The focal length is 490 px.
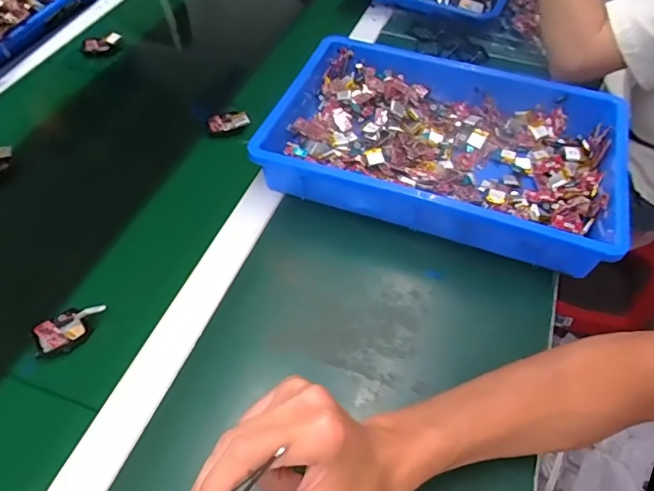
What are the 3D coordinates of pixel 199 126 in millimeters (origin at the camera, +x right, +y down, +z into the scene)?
(-325, -304, 1247)

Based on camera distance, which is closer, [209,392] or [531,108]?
[209,392]

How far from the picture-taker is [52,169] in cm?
119.8

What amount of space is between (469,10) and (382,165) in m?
0.38

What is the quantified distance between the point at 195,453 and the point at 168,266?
471 millimetres

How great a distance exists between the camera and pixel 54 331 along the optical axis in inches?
17.11

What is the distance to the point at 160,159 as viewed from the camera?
49.10 inches

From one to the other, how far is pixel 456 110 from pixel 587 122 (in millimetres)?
149

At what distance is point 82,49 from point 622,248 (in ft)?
2.44

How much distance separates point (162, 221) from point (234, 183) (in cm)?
14.3

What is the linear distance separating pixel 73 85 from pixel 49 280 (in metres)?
0.73

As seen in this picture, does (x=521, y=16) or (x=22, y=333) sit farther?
(x=22, y=333)

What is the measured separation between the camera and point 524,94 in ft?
1.93

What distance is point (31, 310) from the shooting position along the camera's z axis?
1279 mm

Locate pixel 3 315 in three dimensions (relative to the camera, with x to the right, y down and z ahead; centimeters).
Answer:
(-82.5, 17.8, 124.8)

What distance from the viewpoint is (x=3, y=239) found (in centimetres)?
121.2

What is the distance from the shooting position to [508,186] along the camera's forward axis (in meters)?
0.55

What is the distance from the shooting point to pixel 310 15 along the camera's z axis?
1.04 m

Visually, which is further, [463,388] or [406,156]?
[406,156]

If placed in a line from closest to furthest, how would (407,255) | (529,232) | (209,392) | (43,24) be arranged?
(209,392), (529,232), (407,255), (43,24)

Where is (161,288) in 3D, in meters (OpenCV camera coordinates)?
(-0.275, 0.072, 0.814)

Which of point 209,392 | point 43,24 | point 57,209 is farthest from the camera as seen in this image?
point 57,209

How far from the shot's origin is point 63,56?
28.10 inches
